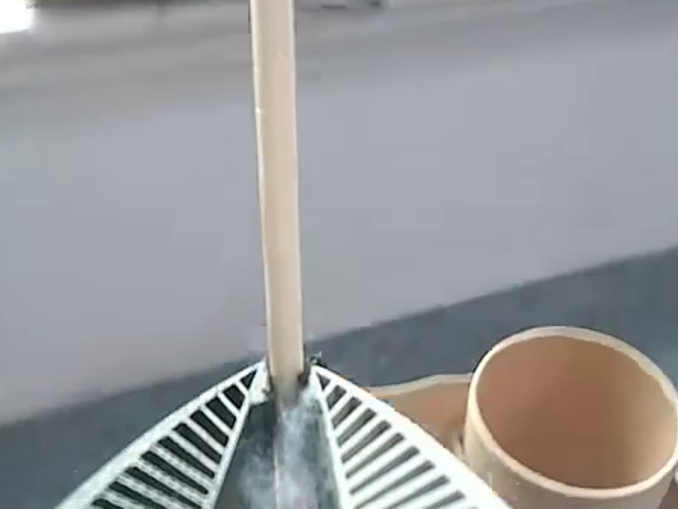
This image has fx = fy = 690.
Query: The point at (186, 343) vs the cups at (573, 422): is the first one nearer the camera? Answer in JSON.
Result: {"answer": false}
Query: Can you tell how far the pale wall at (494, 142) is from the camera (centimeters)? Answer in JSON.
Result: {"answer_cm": 50.7}
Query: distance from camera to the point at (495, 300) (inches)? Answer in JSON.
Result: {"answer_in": 23.4}
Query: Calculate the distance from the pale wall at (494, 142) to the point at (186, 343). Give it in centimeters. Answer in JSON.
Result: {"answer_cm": 26.8}
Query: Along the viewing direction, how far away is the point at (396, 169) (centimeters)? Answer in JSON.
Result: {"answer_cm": 48.7}
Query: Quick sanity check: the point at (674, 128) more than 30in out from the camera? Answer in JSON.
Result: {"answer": false}
